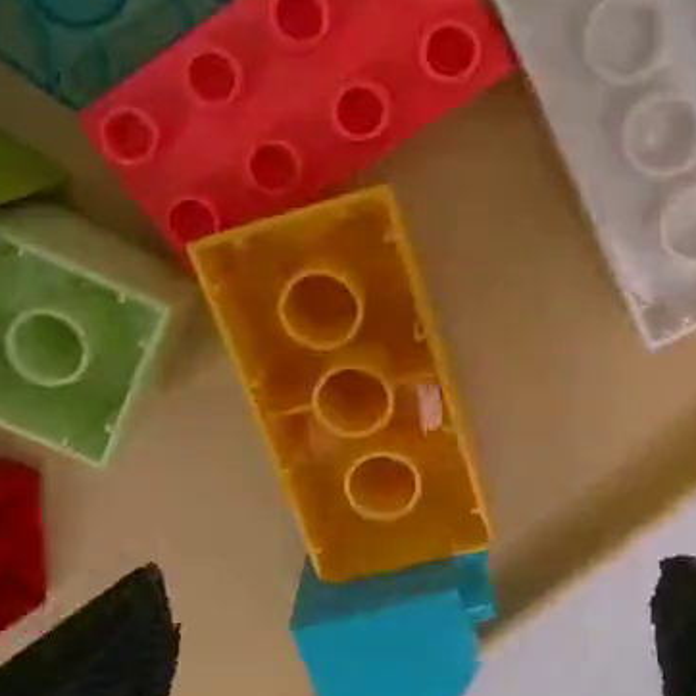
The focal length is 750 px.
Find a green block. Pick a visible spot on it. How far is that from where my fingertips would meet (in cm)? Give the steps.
Where the fingertips would meet: at (416, 602), depth ≈ 9.5 cm
Green block: at (60, 322), depth ≈ 12.3 cm
Ahead = object depth − fingertip depth = 12.3 − 9.5 = 2.8 cm
Right of the fingertips ≈ -5.8 cm
Down from the fingertips ≈ -3.6 cm
Distance = √(ahead² + right² + down²) = √(2.8² + (-5.8)² + (-3.6)²) = 7.4 cm
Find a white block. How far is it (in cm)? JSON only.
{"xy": [623, 24], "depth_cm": 11.3}
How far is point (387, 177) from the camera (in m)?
0.133
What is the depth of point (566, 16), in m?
0.113
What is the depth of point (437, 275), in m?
0.138
